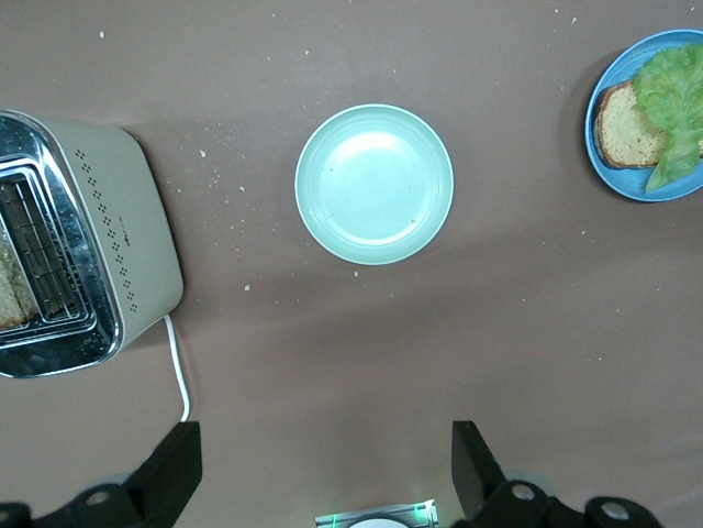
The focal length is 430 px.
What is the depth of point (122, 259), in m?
0.43
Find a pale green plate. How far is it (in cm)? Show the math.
Location: (375, 184)
Edge pixels: (317, 241), (431, 127)
Apparent span = sqrt((431 - 317)^2 + (241 - 127)^2) = 161 px
Real span: about 20.1 cm
Distance = focal length * real span / apparent span = 430 * 20.1 / 161 = 53.7 cm
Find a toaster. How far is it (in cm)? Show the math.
Location: (127, 219)
Edge pixels: (92, 124), (92, 365)
Apparent span = 365 - 124 = 241 px
Real span: about 25.2 cm
Distance = focal length * real span / apparent span = 430 * 25.2 / 241 = 45.0 cm
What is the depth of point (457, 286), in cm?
58.8
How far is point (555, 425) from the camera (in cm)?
64.0
